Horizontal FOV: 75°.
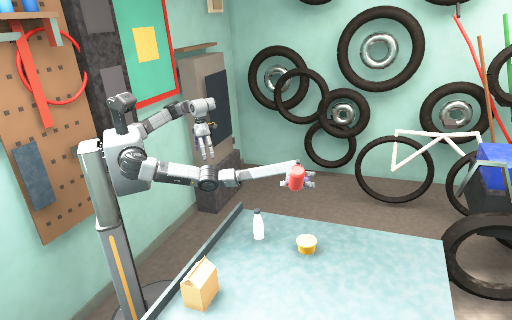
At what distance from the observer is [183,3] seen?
10.693 feet

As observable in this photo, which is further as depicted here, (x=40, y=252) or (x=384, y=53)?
(x=384, y=53)

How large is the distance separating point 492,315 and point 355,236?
52.55 inches

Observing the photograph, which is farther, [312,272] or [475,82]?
[475,82]

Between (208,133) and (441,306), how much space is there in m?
1.334

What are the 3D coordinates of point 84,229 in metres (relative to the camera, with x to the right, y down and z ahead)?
(-1.252, 0.507, 2.421)

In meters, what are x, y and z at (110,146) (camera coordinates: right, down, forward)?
(-0.684, -0.063, 1.559)

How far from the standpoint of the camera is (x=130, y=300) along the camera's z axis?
1918 millimetres

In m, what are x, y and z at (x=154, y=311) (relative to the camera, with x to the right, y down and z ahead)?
(-0.420, 0.627, 1.372)

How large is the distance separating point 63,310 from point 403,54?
3865mm

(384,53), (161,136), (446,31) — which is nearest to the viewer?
(161,136)

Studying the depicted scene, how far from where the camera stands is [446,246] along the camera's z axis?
2.326 meters

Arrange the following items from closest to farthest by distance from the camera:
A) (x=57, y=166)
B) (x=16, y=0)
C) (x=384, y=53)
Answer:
(x=16, y=0) < (x=57, y=166) < (x=384, y=53)

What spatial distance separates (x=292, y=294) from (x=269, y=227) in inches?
20.38

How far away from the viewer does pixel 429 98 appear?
11.303ft

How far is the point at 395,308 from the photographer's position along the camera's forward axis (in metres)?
1.348

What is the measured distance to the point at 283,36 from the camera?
3.971 m

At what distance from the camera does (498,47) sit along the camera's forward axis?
323.4cm

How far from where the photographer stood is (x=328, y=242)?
1.762m

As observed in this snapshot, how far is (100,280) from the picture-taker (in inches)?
102.50

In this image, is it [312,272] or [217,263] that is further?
[217,263]

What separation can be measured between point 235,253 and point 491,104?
118.18 inches

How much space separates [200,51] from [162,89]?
86.3 centimetres
